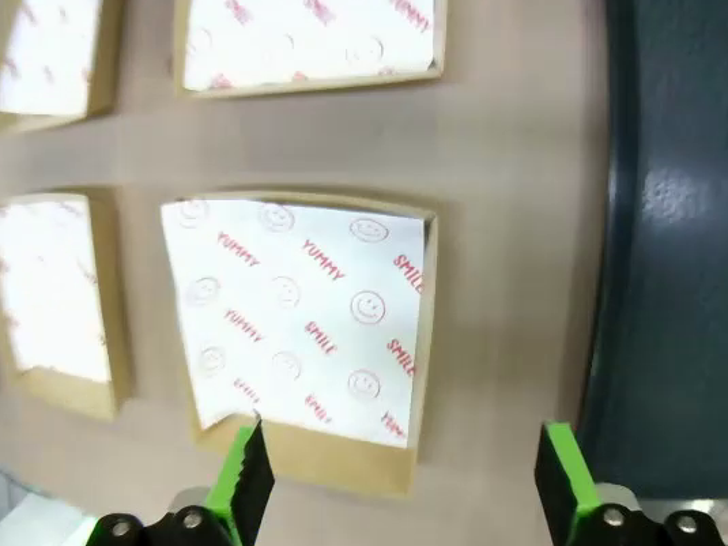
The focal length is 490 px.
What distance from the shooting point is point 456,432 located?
0.246 metres

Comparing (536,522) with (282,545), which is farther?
(282,545)

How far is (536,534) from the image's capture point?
0.243 meters

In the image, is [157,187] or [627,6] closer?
[627,6]

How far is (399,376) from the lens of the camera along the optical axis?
24.5cm

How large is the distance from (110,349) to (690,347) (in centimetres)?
32.2

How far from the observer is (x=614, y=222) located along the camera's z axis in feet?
0.636

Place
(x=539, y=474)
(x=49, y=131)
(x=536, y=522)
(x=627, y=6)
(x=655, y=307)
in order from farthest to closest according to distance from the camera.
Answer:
(x=49, y=131), (x=536, y=522), (x=655, y=307), (x=627, y=6), (x=539, y=474)

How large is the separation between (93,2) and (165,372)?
24.6 centimetres

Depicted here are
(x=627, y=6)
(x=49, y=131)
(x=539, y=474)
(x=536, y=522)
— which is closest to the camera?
(x=539, y=474)

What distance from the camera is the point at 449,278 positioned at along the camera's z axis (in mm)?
231

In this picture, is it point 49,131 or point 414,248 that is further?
point 49,131

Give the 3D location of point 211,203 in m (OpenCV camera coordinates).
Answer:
(-0.074, -0.034, 0.232)

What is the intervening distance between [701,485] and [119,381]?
35.4 centimetres

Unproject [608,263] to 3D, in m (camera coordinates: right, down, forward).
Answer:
(0.107, -0.005, 0.199)

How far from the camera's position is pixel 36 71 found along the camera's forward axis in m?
0.277

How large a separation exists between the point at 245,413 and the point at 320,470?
5.9 cm

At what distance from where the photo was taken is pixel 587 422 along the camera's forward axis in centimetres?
21.5

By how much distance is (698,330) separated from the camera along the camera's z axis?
19.5 centimetres

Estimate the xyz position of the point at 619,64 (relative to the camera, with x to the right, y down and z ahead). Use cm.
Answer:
(10.8, -9.1, 18.0)

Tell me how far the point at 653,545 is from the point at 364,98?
210mm

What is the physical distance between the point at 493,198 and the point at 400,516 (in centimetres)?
18.9

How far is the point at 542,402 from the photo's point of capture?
23.0cm
